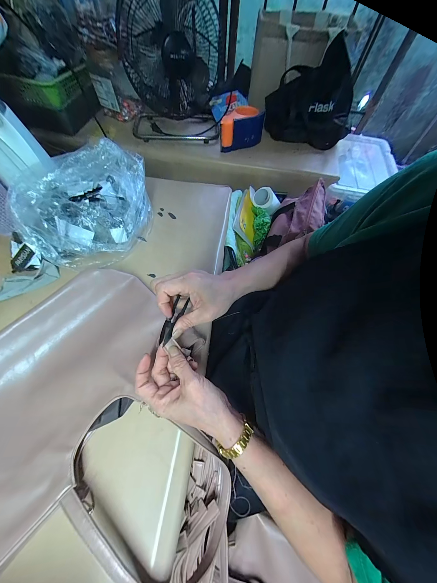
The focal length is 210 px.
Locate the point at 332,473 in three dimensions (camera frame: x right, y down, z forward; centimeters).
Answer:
(9.7, 15.5, 17.8)

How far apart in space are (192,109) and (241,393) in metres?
0.906

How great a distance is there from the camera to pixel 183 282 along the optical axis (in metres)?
0.266

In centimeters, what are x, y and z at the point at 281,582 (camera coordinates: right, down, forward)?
(12.4, 56.6, 40.7)

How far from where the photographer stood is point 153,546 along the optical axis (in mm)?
280

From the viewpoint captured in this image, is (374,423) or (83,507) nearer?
(374,423)

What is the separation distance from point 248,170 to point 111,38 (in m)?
0.526

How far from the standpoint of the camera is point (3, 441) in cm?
30.5

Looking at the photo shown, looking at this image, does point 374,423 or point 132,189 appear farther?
point 132,189

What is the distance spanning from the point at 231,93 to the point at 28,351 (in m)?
0.946

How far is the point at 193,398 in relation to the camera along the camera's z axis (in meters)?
0.247

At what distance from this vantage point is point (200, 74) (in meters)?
0.601

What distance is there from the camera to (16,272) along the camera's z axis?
0.450m

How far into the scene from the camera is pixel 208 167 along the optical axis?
718 mm

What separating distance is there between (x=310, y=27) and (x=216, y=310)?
94.0 cm

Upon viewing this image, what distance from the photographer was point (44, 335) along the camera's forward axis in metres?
0.364

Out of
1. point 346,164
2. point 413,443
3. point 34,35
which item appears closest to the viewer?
point 413,443

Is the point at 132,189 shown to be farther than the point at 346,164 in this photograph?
No

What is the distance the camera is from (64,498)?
0.898ft

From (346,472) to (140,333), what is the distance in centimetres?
31.1

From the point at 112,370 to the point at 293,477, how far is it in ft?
0.936

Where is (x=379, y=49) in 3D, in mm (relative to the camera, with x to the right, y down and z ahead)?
(1339, -2020, 1743)

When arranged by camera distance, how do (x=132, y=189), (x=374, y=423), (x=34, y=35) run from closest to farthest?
1. (x=374, y=423)
2. (x=132, y=189)
3. (x=34, y=35)
